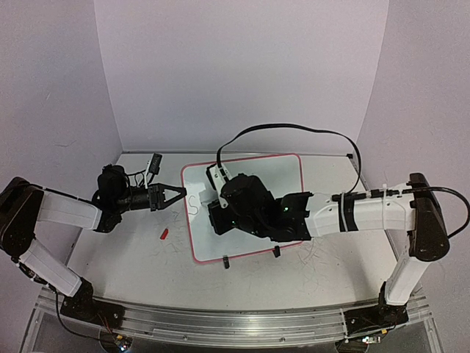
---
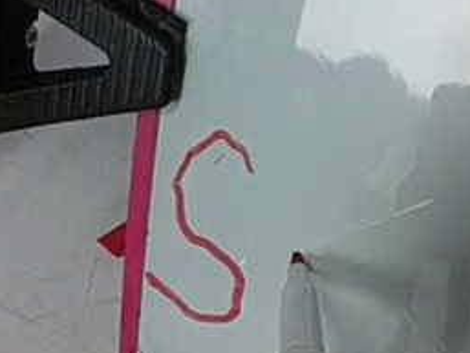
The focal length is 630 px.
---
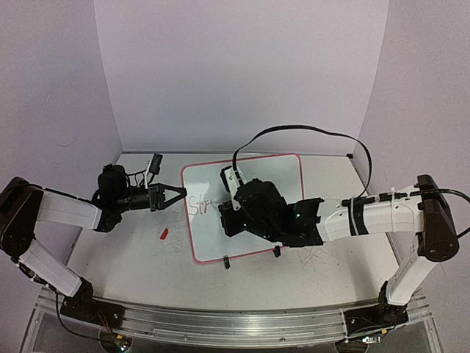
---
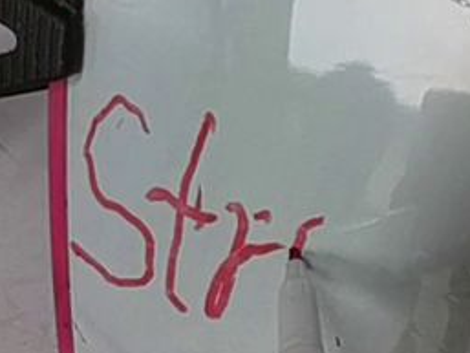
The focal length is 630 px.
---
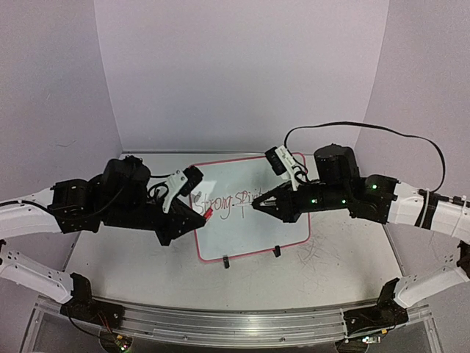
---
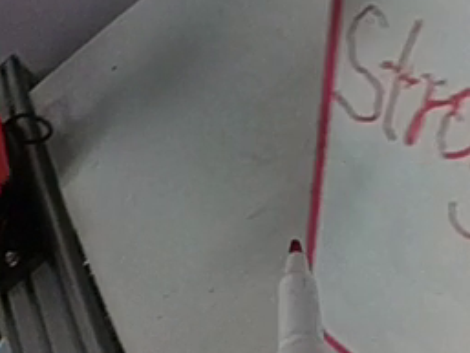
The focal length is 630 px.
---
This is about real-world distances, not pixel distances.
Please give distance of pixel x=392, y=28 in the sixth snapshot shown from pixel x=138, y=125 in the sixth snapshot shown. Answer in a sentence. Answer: The estimated distance from pixel x=138, y=125 in the sixth snapshot shown to pixel x=392, y=28 in the sixth snapshot shown is 14.5 inches.
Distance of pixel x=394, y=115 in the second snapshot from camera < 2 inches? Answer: nope
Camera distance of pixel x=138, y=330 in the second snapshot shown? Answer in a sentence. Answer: The depth of pixel x=138, y=330 in the second snapshot shown is 7.2 inches.
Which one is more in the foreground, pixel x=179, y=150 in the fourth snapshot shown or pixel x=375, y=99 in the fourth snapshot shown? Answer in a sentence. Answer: When pixel x=179, y=150 in the fourth snapshot shown and pixel x=375, y=99 in the fourth snapshot shown are compared by distance to the camera, the closer is pixel x=375, y=99 in the fourth snapshot shown.
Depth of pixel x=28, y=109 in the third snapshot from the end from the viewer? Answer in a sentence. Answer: The camera sees pixel x=28, y=109 in the third snapshot from the end at a depth of 17.3 inches.
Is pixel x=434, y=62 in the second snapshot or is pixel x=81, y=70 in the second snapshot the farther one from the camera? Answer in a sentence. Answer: In terms of distance to the camera, between pixel x=434, y=62 in the second snapshot and pixel x=81, y=70 in the second snapshot the larger belongs to pixel x=81, y=70 in the second snapshot.
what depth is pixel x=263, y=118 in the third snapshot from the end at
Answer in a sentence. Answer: Pixel x=263, y=118 in the third snapshot from the end has a depth from the camera of 5.6 inches.
